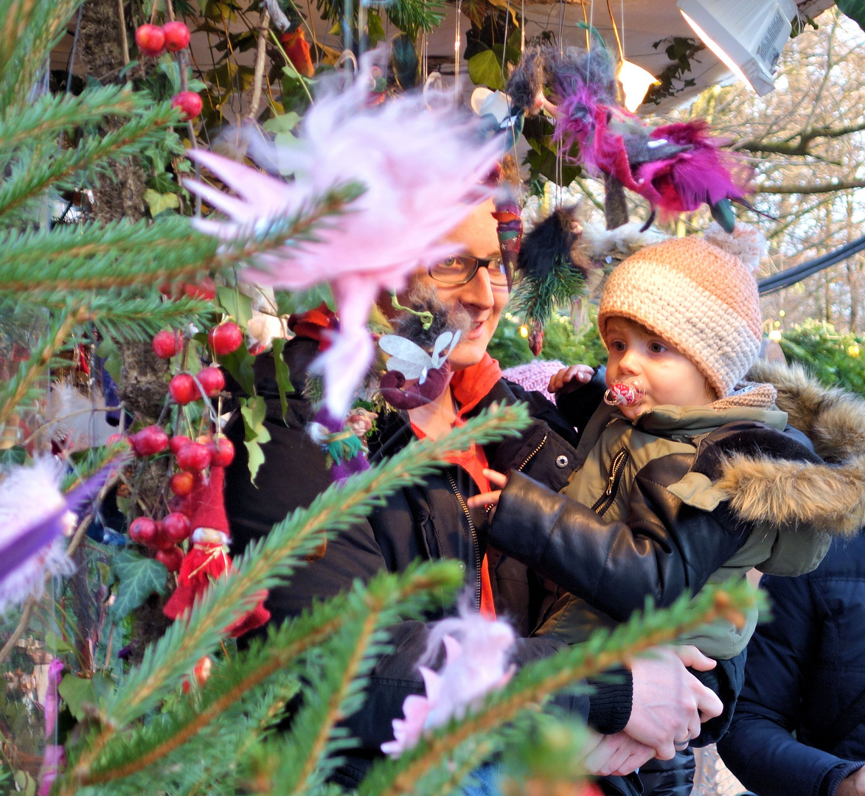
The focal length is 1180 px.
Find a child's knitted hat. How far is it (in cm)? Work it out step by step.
Pixel: (695, 300)
Edge pixels: (622, 262), (760, 334)
Size in pixels = sqrt((760 - 622)^2 + (334 - 262)^2) = 156 px
True size: about 20.5 cm
Distance from the camera = focal length * true size / size in pixels = 1180 * 20.5 / 156 = 155.1 cm
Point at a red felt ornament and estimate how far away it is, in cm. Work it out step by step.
Pixel: (209, 555)
Edge pixels: (200, 474), (230, 634)
Size in pixels = sqrt((230 - 200)^2 + (634 - 474)^2) = 163 px
True size: about 15.4 cm
Distance from the camera = focal length * true size / size in pixels = 1180 * 15.4 / 163 = 111.5 cm
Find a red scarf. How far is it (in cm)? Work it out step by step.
Pixel: (474, 454)
Edge pixels: (471, 365), (487, 617)
Size in pixels = sqrt((487 - 471)^2 + (617 - 365)^2) = 253 px
True size: about 32.5 cm
Distance from the camera = focal length * true size / size in pixels = 1180 * 32.5 / 253 = 151.6 cm
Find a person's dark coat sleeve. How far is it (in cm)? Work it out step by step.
Pixel: (618, 547)
Edge pixels: (490, 531), (737, 549)
Size in pixels = sqrt((737 - 490)^2 + (549 - 531)^2) = 248 px
True size: about 28.2 cm
Distance from the camera = focal length * true size / size in pixels = 1180 * 28.2 / 248 = 134.2 cm
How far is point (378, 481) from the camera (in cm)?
80.4
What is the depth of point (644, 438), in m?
1.511
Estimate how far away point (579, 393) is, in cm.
170.7
